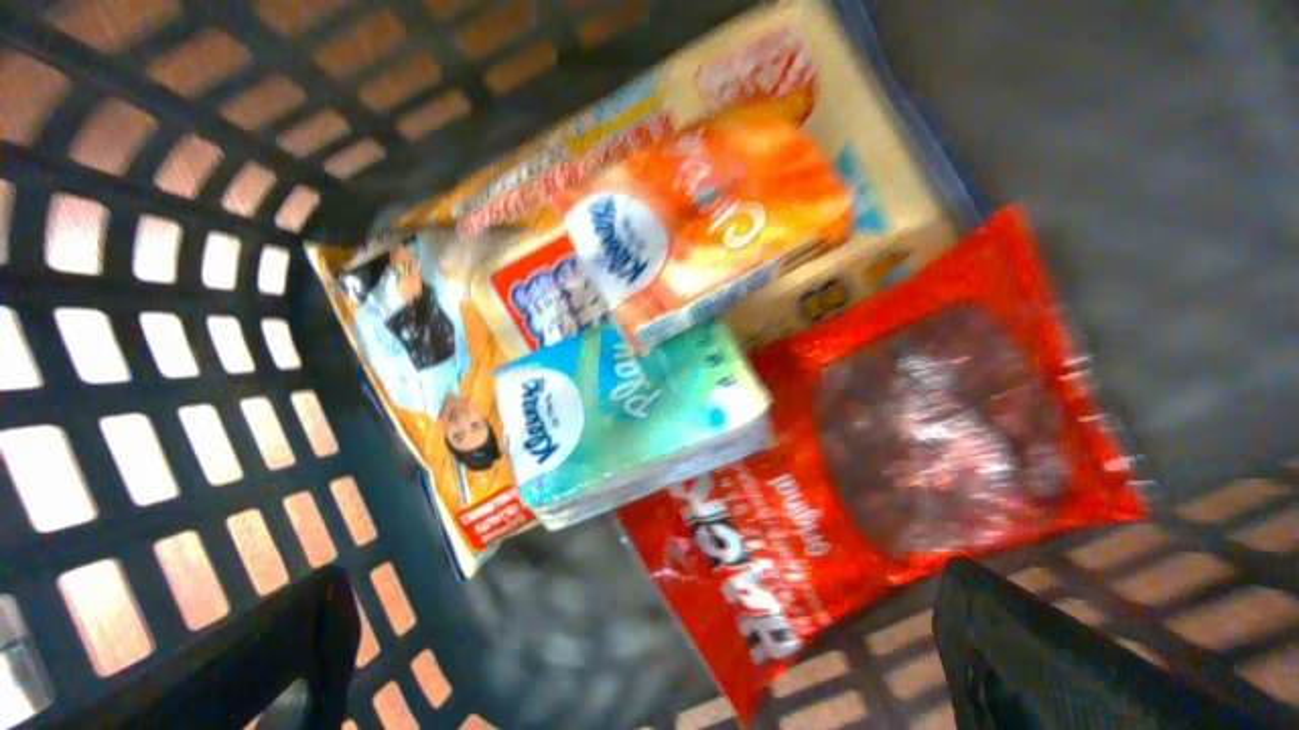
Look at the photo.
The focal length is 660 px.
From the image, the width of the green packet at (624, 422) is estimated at 52 mm.
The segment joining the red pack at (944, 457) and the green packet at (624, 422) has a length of 106 mm.
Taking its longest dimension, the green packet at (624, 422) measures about 73 mm.
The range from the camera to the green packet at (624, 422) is 190 mm.
